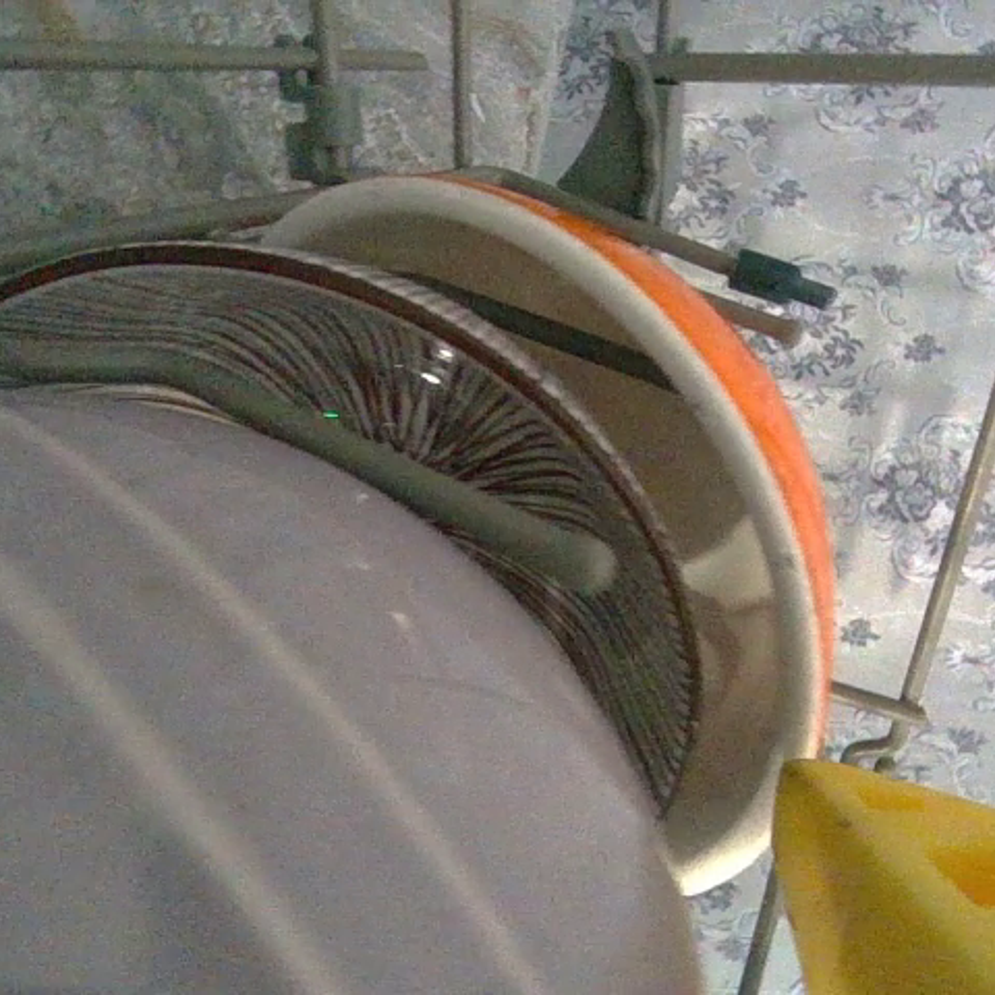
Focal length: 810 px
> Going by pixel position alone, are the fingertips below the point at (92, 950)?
no
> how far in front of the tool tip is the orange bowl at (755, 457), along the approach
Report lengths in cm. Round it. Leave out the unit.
2
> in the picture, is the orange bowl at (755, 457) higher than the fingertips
yes
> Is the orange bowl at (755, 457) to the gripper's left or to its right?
right
